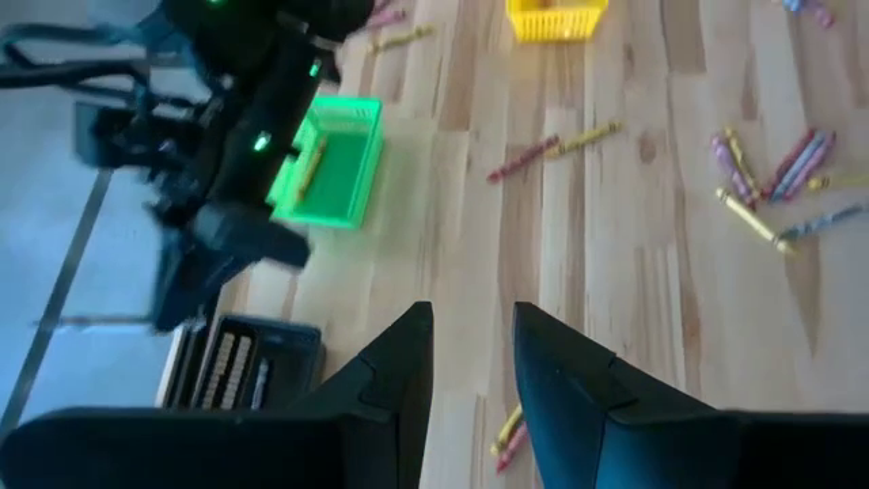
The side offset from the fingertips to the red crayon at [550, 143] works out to 0.117 m right.
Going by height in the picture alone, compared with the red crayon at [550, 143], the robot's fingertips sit lower.
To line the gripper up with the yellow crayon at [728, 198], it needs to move 0.282 m right.
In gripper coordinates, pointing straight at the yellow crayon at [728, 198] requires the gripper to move down.
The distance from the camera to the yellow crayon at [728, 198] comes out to 0.438 m.
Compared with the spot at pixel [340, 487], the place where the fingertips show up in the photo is higher.
